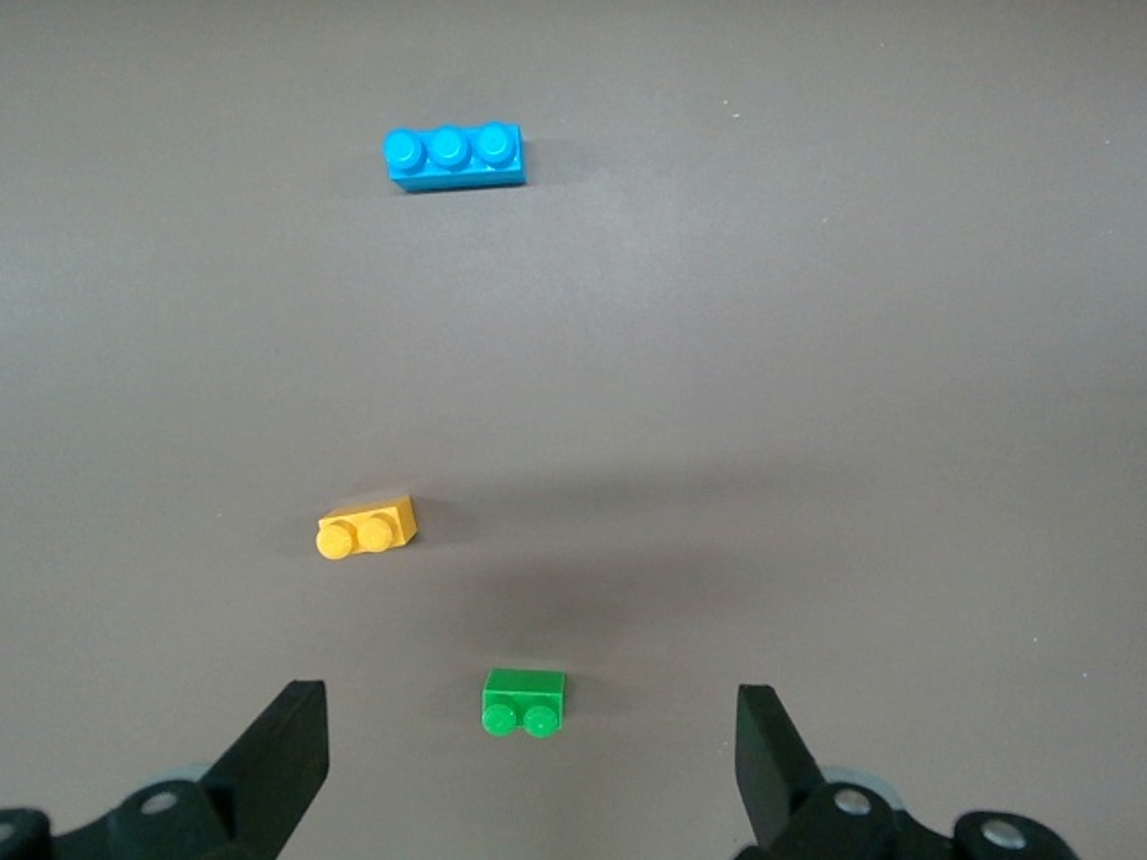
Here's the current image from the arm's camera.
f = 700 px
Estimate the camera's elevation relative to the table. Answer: 0.545 m
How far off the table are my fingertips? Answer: 0.391 m
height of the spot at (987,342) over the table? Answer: 0.000 m
